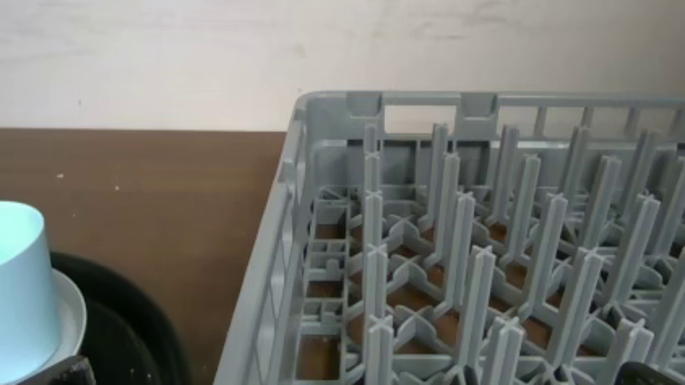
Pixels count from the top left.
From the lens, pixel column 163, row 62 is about 0.602 m away.
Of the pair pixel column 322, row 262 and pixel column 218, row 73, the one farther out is pixel column 218, row 73.
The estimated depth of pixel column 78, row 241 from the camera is 0.437 m.
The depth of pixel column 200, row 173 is 0.543 m.
